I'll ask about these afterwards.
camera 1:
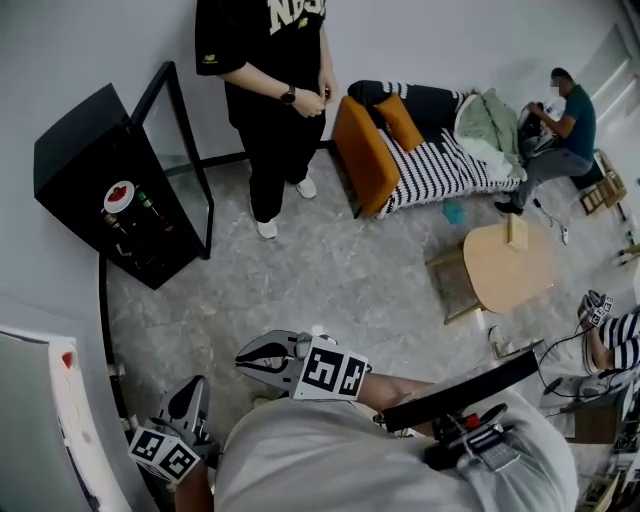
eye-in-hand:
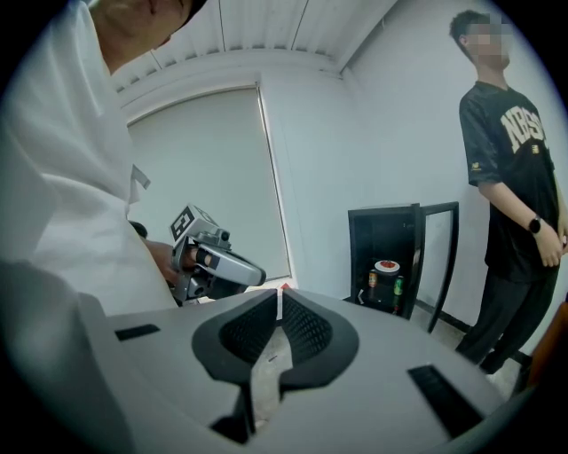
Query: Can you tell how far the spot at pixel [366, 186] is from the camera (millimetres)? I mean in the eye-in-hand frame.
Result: 1199 mm
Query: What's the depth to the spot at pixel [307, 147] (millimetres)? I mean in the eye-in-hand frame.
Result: 1091 mm
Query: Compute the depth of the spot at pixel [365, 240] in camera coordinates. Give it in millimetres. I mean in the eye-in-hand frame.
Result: 822 mm
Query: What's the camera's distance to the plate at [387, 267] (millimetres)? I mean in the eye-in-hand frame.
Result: 691 mm
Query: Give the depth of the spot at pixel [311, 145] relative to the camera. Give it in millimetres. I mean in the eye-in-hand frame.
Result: 1095 mm
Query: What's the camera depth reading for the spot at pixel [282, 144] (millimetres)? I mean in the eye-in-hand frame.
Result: 1058 mm
